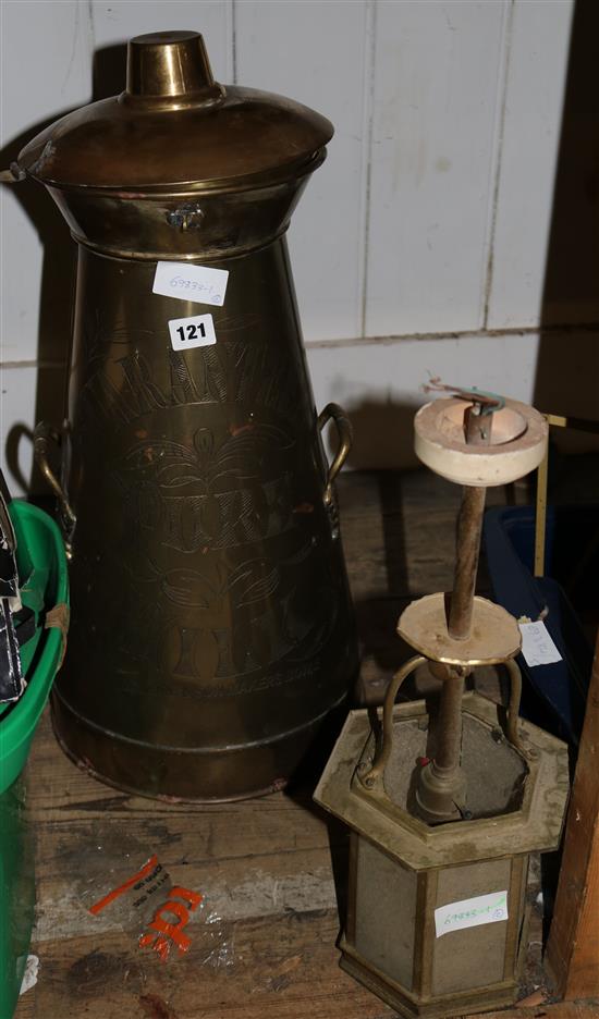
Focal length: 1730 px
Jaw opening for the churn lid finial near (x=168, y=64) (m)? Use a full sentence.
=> The churn lid finial near (x=168, y=64) is approximately 0.07 meters in width.
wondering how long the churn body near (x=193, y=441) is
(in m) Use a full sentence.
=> Based on the photo, the length of the churn body near (x=193, y=441) is estimated at 0.66 meters.
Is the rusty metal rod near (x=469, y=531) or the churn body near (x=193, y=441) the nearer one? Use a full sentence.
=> The nearer to the camera, of the rusty metal rod near (x=469, y=531) and the churn body near (x=193, y=441), is the rusty metal rod.
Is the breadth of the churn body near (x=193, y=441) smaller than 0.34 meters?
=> Yes.
